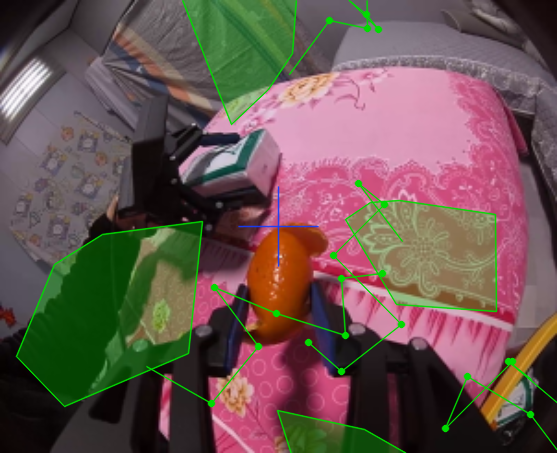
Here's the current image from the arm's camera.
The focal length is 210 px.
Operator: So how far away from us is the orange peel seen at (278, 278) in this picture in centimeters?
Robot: Roughly 11.1 centimeters
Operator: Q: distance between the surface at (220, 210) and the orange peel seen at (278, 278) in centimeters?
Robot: Roughly 13.2 centimeters
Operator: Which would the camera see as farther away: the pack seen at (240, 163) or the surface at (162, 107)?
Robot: The pack seen at (240, 163)
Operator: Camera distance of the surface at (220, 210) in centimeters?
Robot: Roughly 21.8 centimeters
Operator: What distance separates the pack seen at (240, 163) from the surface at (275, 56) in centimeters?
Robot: Roughly 125.9 centimeters
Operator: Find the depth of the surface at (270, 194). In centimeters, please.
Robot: Roughly 26.4 centimeters
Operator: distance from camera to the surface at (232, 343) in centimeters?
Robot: Roughly 7.6 centimeters
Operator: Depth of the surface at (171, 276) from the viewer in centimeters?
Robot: Roughly 29.7 centimeters
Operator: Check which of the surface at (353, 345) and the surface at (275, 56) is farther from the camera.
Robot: The surface at (275, 56)
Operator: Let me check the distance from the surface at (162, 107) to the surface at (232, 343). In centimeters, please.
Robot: Roughly 19.8 centimeters
